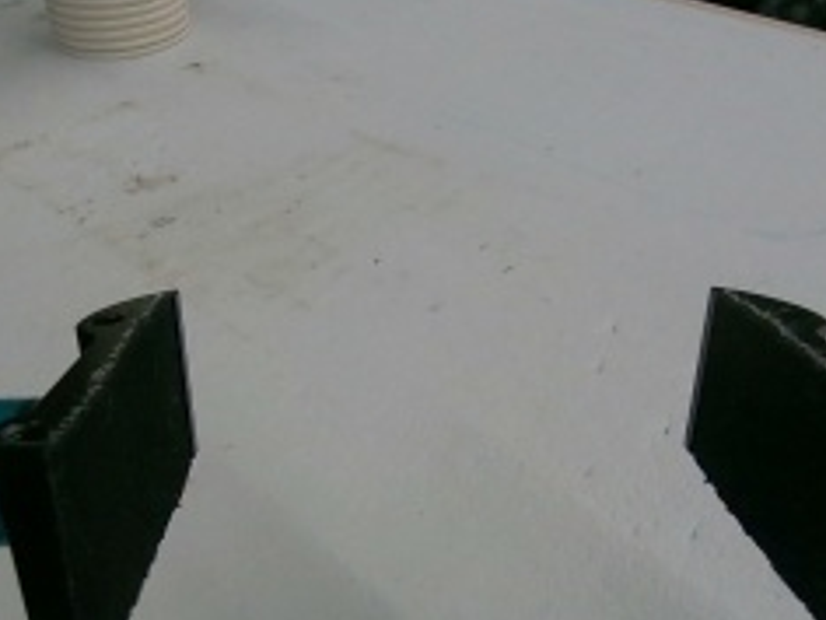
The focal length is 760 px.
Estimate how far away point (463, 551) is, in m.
0.178
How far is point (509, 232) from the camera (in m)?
0.272
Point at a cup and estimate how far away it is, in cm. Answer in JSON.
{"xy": [117, 1], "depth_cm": 37.5}
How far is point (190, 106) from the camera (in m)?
0.350
